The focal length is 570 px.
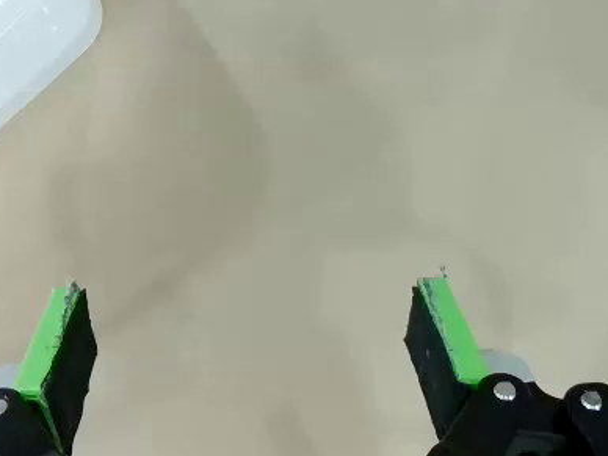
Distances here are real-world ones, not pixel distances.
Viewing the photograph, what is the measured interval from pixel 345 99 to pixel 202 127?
63 mm

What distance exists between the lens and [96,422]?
0.25m

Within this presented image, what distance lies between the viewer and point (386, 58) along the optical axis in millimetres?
241

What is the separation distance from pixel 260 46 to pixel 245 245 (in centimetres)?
8.8

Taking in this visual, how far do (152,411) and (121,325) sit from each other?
0.141ft

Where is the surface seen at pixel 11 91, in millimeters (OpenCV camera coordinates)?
(-123, -57, 212)

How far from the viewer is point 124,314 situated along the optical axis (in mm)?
246

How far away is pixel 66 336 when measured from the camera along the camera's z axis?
119 mm

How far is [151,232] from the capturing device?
245 mm

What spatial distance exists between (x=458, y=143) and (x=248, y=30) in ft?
0.34

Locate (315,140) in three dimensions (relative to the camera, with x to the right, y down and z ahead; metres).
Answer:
(0.005, -0.038, 0.242)

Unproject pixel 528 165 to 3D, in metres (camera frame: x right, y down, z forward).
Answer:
(0.101, -0.027, 0.241)

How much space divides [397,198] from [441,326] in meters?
0.12

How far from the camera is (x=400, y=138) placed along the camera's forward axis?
0.793 ft

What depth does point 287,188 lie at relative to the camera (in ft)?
0.80

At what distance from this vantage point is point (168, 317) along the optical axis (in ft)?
0.81

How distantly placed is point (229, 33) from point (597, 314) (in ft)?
0.70

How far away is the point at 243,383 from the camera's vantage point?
0.25m
